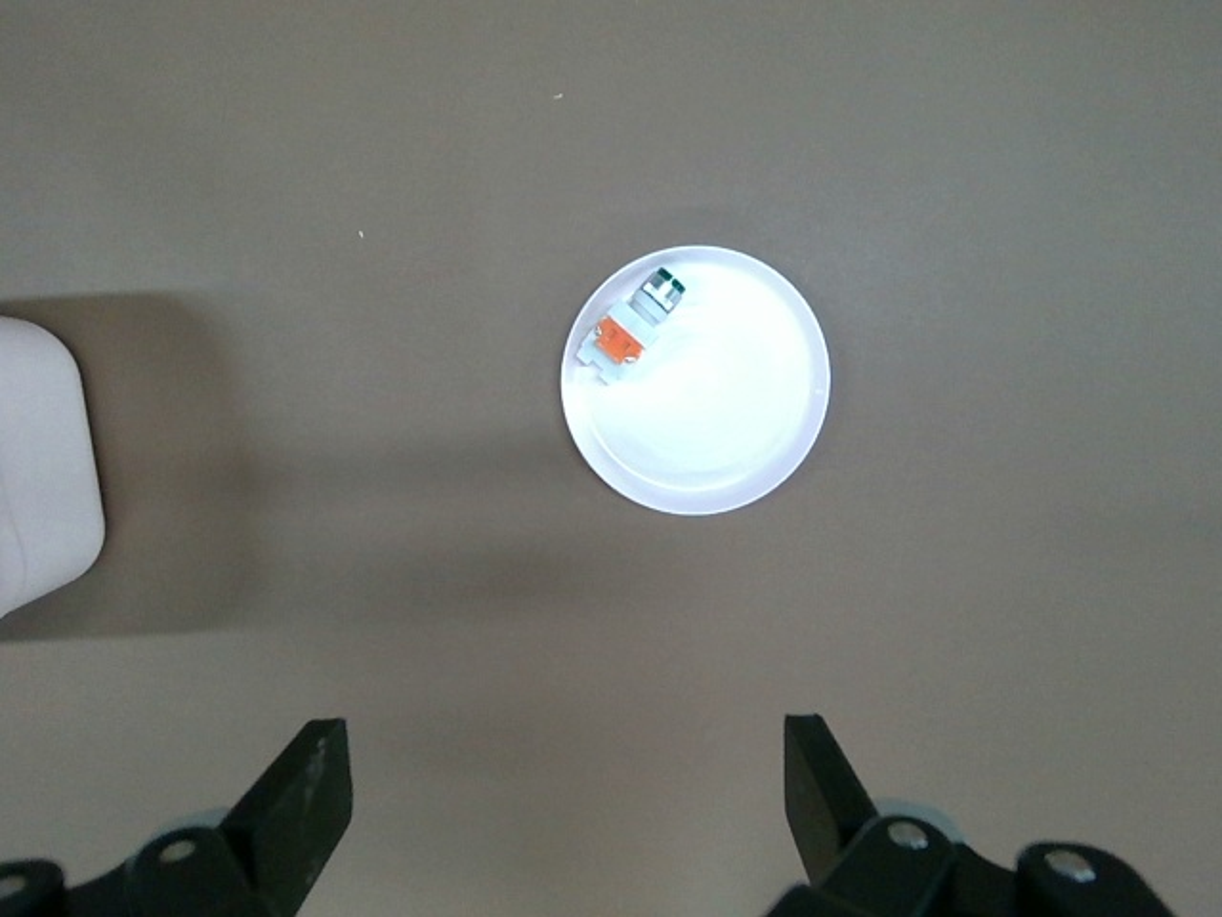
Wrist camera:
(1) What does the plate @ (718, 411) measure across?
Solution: Around 18.5 cm across.
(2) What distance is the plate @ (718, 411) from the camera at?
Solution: It's roughly 52.5 cm from the lens.
